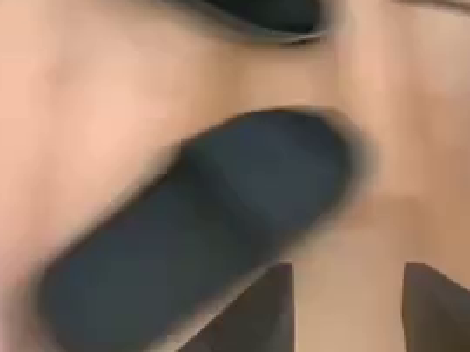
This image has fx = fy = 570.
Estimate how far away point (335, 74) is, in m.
0.458
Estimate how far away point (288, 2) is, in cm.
45.0
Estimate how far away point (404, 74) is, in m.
0.476
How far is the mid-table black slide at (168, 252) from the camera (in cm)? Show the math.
True size ≈ 21.0 cm
Opposite edges: (60, 345), (324, 120)
Apparent size = √((324 − 60)² + (345 − 120)²) = 347 px
Depth = focal length × true size / apparent size = 570 × 21.0 / 347 = 34.5 cm
